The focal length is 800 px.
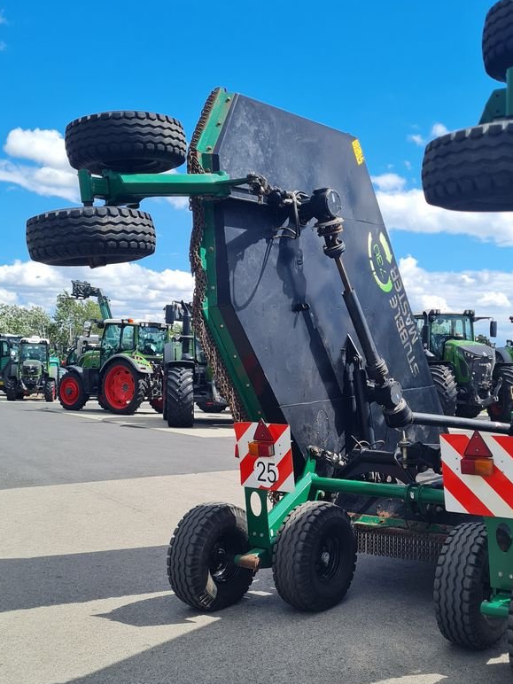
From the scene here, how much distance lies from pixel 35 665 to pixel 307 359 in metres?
2.61

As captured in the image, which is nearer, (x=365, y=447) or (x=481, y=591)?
(x=481, y=591)

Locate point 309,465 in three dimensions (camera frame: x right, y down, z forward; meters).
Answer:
(0.36, 0.84, 5.37)

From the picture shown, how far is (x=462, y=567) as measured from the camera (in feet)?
12.8

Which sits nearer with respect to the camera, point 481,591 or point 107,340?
point 481,591

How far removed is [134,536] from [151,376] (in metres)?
15.4

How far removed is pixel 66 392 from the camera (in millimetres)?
24165

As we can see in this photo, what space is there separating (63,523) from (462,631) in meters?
4.79

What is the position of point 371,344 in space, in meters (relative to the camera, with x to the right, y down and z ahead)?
(0.81, 0.02, 5.59)

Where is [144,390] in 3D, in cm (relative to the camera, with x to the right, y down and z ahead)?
(-306, 134, 2221)

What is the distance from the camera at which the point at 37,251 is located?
478 centimetres

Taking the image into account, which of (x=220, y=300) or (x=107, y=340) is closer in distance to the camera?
(x=220, y=300)

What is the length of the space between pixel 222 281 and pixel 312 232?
98 centimetres

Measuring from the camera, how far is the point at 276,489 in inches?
193

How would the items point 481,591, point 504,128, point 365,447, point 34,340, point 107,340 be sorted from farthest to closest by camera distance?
point 34,340 > point 107,340 > point 365,447 > point 481,591 > point 504,128

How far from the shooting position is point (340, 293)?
19.4 feet

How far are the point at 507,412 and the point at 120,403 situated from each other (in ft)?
53.2

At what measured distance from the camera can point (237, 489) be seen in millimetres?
9521

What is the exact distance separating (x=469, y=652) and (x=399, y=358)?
285cm

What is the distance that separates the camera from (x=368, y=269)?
6.25 m

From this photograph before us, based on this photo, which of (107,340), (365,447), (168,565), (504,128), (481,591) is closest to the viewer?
(504,128)

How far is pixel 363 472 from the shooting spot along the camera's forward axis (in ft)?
18.7

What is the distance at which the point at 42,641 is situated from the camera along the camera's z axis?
4369 millimetres
